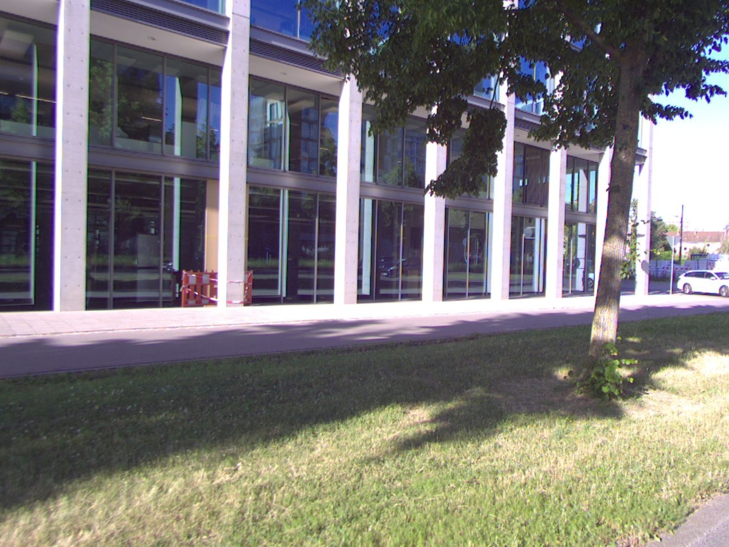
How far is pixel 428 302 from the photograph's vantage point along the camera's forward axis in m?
17.8

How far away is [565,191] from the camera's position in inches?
936

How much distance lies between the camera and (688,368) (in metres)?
7.42

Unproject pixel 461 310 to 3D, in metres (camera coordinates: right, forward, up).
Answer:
(2.79, 15.91, -1.02)

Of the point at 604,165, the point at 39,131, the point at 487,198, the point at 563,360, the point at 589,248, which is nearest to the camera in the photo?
the point at 563,360

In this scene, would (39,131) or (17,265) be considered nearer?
(17,265)

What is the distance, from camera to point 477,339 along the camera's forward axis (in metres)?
9.92

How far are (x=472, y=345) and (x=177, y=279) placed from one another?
10.3 m

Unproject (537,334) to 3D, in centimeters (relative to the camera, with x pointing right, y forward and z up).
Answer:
(336, 1066, -114)

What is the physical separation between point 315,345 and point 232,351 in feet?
4.80

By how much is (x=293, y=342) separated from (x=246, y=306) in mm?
5104

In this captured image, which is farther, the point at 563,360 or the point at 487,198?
the point at 487,198

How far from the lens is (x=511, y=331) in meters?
11.6

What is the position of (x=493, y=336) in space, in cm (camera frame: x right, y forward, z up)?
(256, 1096, -120)

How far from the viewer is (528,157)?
83.2 ft

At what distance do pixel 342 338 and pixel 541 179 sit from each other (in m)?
18.8

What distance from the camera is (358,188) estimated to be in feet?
56.0

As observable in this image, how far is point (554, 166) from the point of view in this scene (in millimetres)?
23927

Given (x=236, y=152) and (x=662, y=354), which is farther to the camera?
(x=236, y=152)

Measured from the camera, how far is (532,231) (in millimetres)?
30084

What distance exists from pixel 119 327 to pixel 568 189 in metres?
19.5

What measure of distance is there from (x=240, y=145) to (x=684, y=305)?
1750 centimetres

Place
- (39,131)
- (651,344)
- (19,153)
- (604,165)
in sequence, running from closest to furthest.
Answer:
(651,344) < (19,153) < (39,131) < (604,165)
